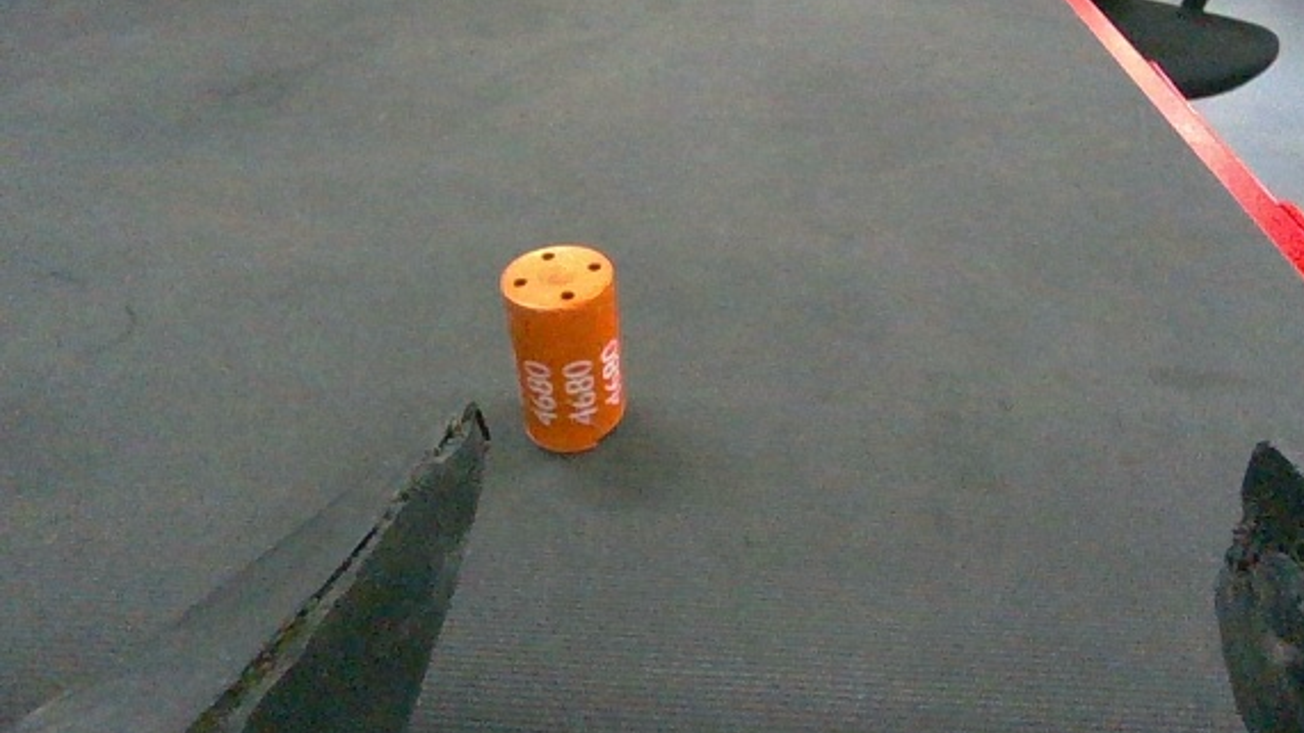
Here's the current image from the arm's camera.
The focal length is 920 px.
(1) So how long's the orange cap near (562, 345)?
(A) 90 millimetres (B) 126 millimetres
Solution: (A)
